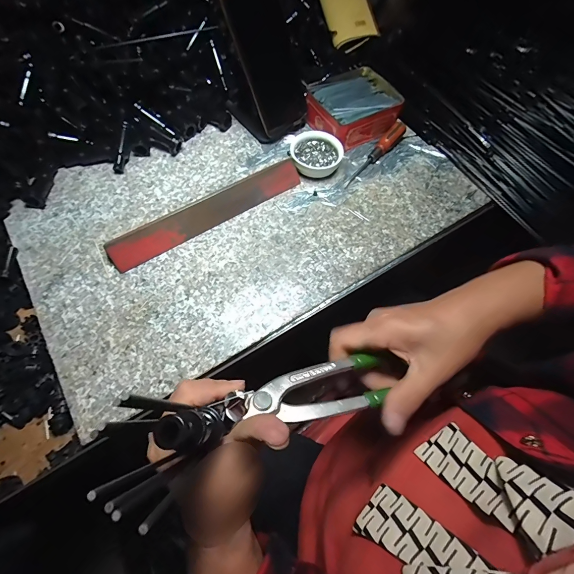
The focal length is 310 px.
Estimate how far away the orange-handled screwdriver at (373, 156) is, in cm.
45.8
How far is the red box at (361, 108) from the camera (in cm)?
48.4
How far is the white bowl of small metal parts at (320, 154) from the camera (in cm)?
44.4
